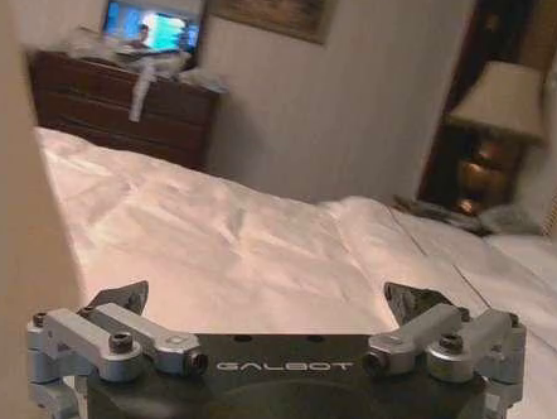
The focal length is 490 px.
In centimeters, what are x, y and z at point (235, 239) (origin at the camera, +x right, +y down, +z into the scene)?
(-9.7, 6.4, 109.8)

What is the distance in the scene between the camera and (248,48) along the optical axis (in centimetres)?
350.5

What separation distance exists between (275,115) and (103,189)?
2.599 m

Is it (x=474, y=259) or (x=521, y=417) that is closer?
(x=521, y=417)

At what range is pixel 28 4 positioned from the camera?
3.313 metres

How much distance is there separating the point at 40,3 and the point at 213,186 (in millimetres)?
2692

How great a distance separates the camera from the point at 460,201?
2.516 m

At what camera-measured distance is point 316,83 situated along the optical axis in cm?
360.3

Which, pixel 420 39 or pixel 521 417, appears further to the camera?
pixel 420 39

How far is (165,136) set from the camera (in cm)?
309.5

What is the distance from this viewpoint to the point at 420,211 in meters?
2.276

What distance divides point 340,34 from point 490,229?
2.007m

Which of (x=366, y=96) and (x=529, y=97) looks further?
(x=366, y=96)

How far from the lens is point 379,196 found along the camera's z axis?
3832 millimetres

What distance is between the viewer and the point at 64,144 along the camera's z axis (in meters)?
1.545

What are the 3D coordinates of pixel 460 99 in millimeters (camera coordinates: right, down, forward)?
(1285, -786, 3538)

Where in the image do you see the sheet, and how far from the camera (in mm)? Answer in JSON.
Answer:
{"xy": [262, 264], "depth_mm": 939}

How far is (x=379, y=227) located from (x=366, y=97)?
98.83 inches
